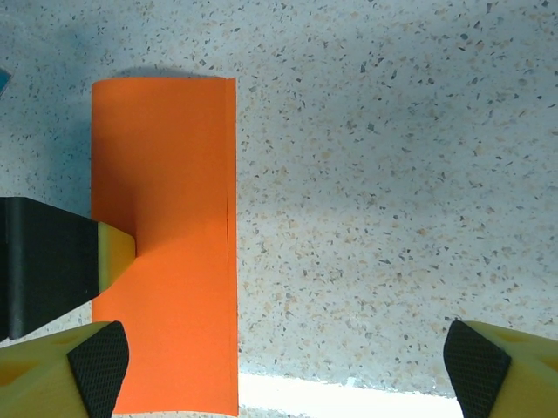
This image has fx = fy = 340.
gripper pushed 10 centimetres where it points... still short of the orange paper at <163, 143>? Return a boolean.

True

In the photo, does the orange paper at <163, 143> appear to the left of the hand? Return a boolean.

True

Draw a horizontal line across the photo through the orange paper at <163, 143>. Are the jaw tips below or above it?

Below

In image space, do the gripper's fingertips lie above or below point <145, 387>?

Above

